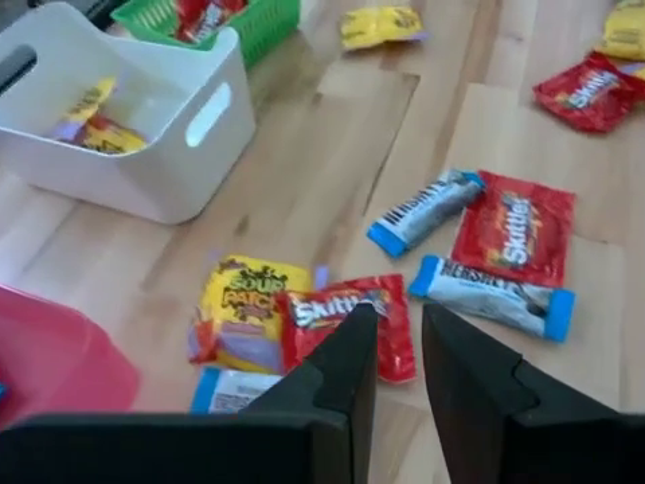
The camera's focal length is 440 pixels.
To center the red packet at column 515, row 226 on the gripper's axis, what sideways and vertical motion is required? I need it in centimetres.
It's 9.4 cm to the right and 3.2 cm down.

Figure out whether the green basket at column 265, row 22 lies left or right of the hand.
I'm going with left.

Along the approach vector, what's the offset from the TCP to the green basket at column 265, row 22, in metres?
0.357 m in the pointing direction.

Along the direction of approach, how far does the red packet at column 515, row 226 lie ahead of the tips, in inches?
7.2 in in the pointing direction.

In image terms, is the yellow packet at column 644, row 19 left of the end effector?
No

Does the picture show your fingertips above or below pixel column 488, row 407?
The fingertips appear above pixel column 488, row 407 in the picture.

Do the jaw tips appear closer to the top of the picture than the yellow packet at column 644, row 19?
No.

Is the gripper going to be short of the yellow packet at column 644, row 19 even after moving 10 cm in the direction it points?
Yes

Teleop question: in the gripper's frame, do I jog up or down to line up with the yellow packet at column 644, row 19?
Move up.

